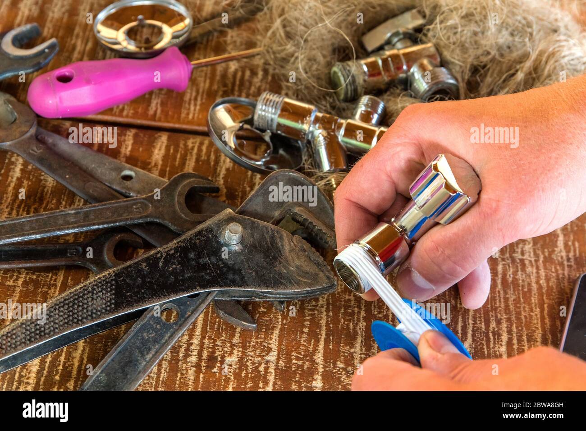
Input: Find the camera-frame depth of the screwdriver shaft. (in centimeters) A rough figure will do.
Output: 62
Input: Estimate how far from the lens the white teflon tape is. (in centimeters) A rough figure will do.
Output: 43
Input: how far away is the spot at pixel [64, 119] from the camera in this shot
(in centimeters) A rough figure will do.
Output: 56
